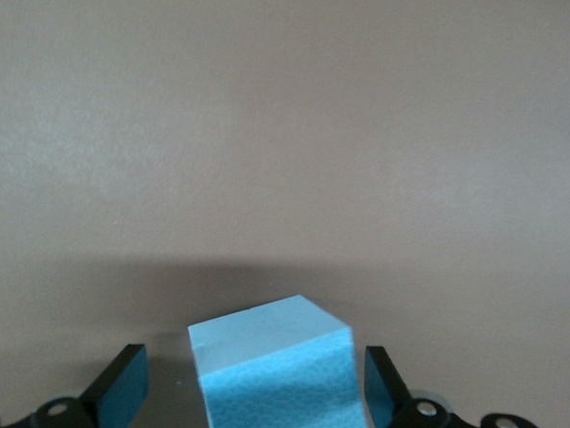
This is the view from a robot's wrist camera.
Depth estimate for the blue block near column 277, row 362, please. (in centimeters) 12.9cm
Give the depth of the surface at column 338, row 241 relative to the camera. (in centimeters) 19.0cm
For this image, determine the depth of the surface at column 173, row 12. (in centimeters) 16.1cm
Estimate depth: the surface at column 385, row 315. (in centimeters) 20.0cm
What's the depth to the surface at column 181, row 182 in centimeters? 16.6cm
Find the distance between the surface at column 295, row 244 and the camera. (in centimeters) 18.3cm
